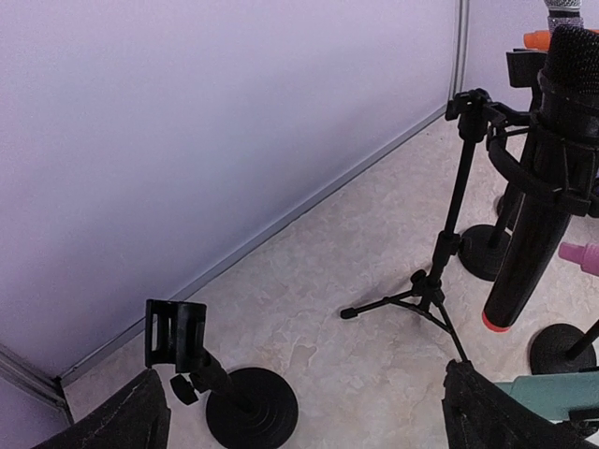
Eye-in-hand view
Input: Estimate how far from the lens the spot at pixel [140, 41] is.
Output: About 29.8 cm.
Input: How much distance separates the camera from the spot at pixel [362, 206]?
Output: About 58.6 cm.
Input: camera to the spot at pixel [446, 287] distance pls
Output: About 44.6 cm.
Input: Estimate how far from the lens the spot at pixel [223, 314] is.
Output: About 46.0 cm.
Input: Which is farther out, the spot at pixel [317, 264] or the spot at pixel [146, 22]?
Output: The spot at pixel [317, 264].
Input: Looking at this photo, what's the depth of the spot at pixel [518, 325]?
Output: About 38.1 cm.
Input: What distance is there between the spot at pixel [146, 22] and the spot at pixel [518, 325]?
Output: About 60.6 cm.
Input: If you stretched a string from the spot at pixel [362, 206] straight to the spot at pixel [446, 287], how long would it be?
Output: About 21.4 cm.
